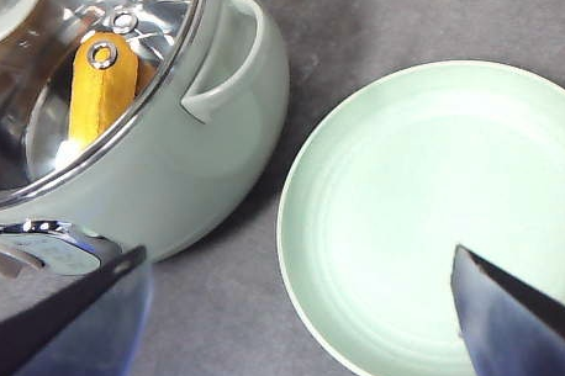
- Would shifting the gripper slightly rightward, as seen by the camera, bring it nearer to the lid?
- no
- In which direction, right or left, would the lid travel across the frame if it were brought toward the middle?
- right
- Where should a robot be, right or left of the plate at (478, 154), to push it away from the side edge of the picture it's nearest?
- right
